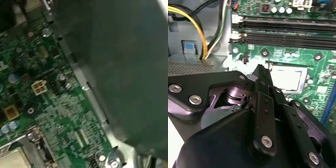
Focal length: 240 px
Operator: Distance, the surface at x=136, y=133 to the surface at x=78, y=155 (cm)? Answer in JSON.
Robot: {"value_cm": 6.6}
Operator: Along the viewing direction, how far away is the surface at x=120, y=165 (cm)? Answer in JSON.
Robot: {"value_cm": 22.0}
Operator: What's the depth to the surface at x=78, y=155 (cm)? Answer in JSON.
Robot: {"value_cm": 21.4}
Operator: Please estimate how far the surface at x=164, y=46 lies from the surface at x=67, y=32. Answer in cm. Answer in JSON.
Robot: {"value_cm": 13.0}
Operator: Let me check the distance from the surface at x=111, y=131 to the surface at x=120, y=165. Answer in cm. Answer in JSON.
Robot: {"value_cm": 3.1}
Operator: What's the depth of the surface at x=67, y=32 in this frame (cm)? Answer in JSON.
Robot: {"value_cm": 21.1}
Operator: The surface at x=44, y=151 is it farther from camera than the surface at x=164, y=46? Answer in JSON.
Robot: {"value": true}
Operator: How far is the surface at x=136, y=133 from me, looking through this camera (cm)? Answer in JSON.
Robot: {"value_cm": 17.1}
